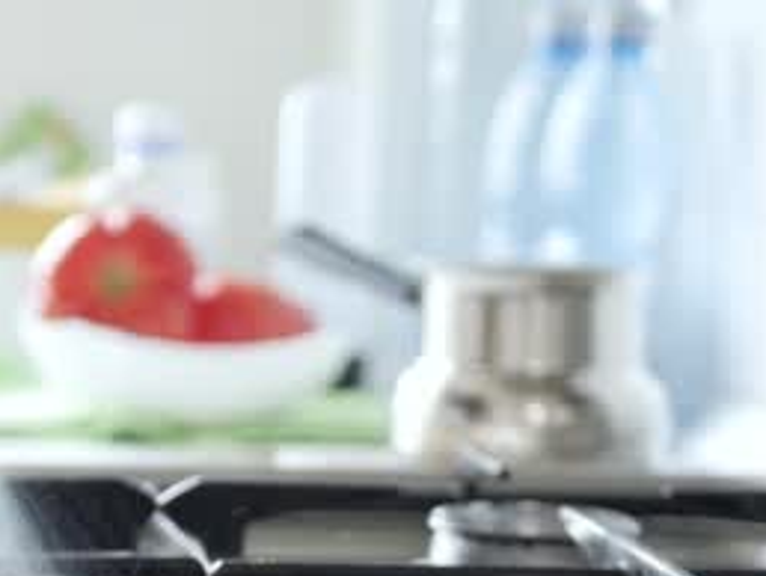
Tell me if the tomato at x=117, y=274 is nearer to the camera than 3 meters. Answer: yes
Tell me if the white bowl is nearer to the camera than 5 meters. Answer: yes
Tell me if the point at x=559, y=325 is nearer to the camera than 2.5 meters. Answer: yes
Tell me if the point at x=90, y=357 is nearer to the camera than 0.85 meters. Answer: no
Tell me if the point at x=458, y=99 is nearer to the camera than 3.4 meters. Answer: yes
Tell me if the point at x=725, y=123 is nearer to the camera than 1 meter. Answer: no
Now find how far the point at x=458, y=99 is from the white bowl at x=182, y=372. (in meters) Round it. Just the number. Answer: 0.5
